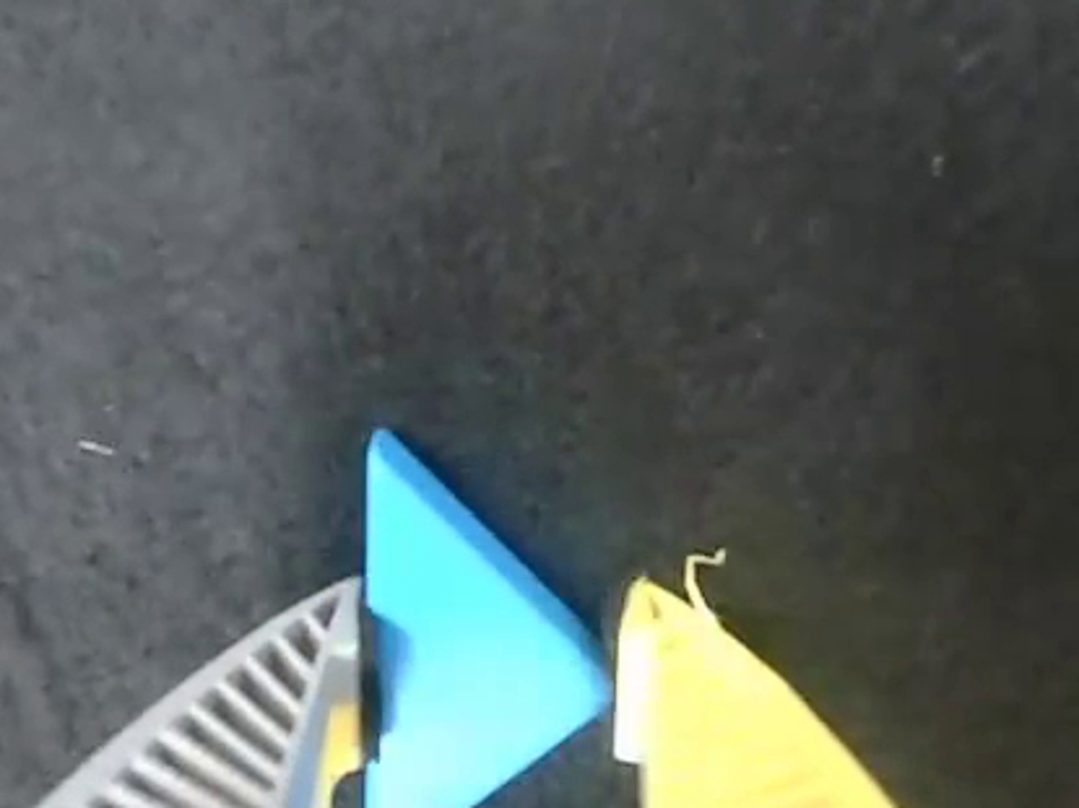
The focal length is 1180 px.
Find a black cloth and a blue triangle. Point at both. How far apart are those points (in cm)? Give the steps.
Black cloth: pixel (835, 219), depth ≈ 9.7 cm
Blue triangle: pixel (458, 661), depth ≈ 10.9 cm
Gap in the image plane ≈ 4.9 cm
Depth gap = 10.9 − 9.7 = 1.2 cm
Distance = √(gap in the image plane² + depth gap²) = √(4.9² + 1.2²) = 5.0 cm
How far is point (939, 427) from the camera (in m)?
0.103
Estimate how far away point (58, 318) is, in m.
0.102
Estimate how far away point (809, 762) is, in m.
0.097
